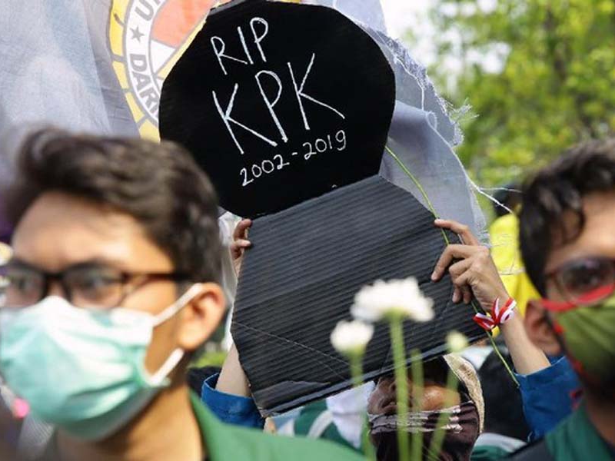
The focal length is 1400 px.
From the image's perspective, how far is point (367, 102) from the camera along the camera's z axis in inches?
148

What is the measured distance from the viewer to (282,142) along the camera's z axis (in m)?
3.78

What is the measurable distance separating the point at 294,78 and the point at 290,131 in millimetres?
140

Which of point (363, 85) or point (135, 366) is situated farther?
point (363, 85)

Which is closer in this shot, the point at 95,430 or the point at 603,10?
the point at 95,430

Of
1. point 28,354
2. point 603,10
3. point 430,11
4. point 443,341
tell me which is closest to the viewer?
point 28,354

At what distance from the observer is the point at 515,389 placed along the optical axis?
4909 mm

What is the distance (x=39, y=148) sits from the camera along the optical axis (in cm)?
275

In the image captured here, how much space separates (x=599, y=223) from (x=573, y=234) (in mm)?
53

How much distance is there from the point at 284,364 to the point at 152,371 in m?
0.86

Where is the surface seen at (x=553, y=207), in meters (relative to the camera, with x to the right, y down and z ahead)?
(0.48, -0.05, 2.75)

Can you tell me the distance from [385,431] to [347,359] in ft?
1.58

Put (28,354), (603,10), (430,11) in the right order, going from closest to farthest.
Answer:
(28,354), (603,10), (430,11)

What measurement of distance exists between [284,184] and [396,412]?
28.1 inches

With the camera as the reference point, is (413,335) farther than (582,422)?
Yes

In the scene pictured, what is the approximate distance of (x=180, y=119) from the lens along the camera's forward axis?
376 cm

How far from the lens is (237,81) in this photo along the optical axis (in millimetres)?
3775

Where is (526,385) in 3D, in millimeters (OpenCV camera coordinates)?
(541, 383, 3459)

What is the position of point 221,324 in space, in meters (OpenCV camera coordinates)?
(-0.19, 0.21, 3.09)

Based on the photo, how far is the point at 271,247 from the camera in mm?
3606

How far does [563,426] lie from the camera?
2.77m

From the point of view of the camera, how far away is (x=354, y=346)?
2634 millimetres

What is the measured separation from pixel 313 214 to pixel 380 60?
0.47 metres
